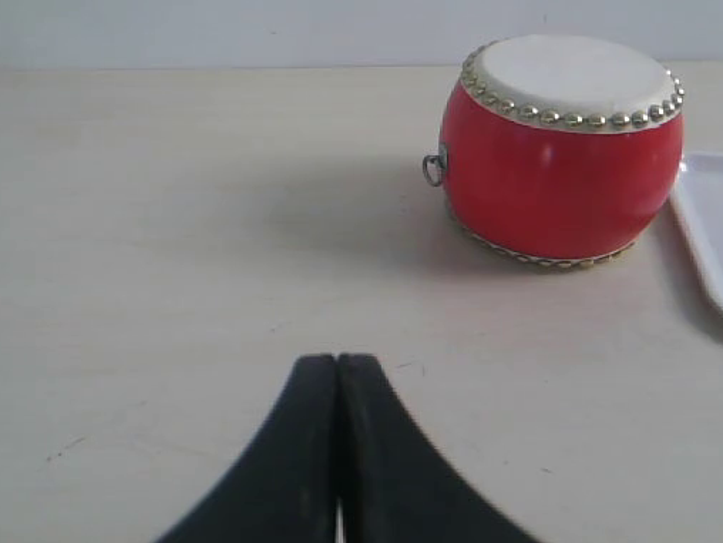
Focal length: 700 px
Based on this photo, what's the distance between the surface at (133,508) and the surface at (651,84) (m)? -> 0.333
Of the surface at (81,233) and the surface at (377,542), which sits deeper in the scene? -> surface at (81,233)
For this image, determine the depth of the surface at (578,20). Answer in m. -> 0.639
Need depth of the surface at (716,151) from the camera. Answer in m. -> 0.539
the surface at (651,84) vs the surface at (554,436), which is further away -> surface at (651,84)
